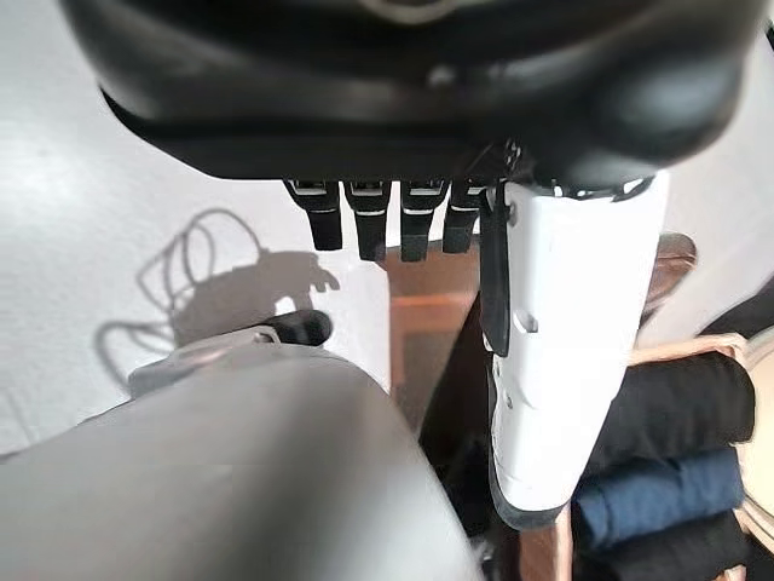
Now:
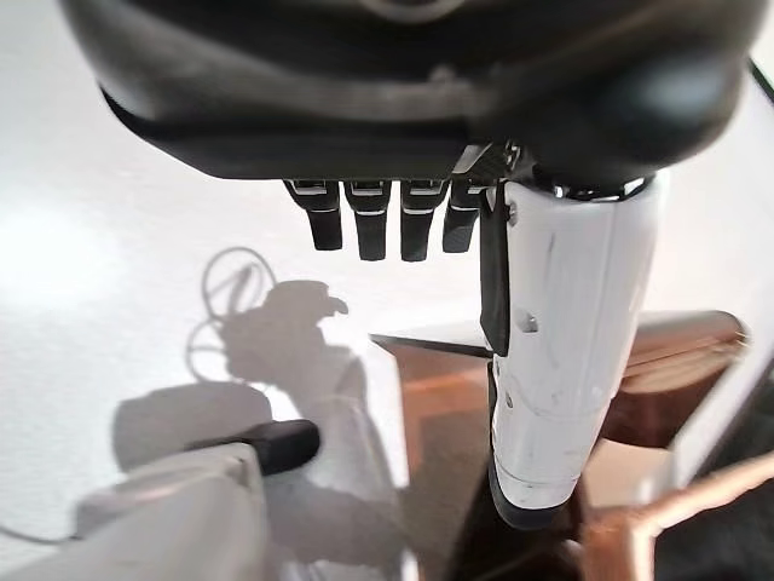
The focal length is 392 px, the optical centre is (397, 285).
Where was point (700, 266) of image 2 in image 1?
[678, 224]
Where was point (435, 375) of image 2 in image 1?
[423, 295]
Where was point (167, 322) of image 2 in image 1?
[174, 218]
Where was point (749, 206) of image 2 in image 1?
[733, 173]
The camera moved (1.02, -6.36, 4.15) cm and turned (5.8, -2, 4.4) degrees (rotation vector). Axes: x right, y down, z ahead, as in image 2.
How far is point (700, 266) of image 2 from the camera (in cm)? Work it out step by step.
Same point in image 1: (678, 224)
Lens distortion: small
Without the rotation = (678, 224) rotated by (-5.8, 2, -4.4) degrees = (691, 241)
Parallax in y = 241 - 266 = -25 px
Pixels from centre = 241 - 285 = -44 px
Depth = (focal length * move down - pixels from centre * move ahead) / parallax = (392 * (-6.36) - (-44) * 4.15) / (-25) = (-2493.12 - (-182.6)) / (-25) = -2310.52 / (-25) = 92.4 cm
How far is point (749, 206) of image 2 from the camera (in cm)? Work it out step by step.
Same point in image 1: (733, 173)
Lens distortion: small
Without the rotation = (733, 173) rotated by (-5.8, 2, -4.4) degrees = (740, 186)
Parallax in y = 186 - 206 = -20 px
Pixels from centre = 186 - 285 = -99 px
Depth = (focal length * move down - pixels from centre * move ahead) / parallax = (392 * (-6.36) - (-99) * 4.15) / (-20) = (-2493.12 - (-410.85)) / (-20) = -2082.27 / (-20) = 104.1 cm
